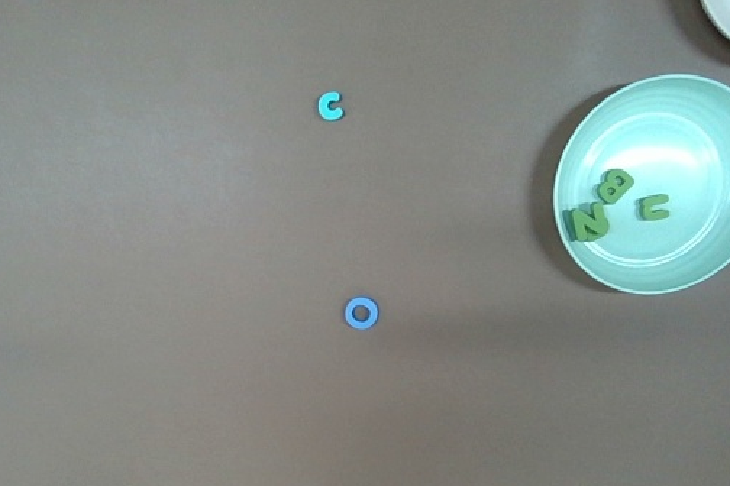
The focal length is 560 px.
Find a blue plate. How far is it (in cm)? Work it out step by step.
Location: (664, 172)
Endpoints: (662, 75), (662, 292)
Size in pixels = 292 - 75 = 217 px
Physical size ≈ 19.7 cm
Depth = focal length × physical size / size in pixels = 560 × 19.7 / 217 = 50.8 cm
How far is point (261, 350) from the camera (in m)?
0.59
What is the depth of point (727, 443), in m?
0.59
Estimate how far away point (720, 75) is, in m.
0.51
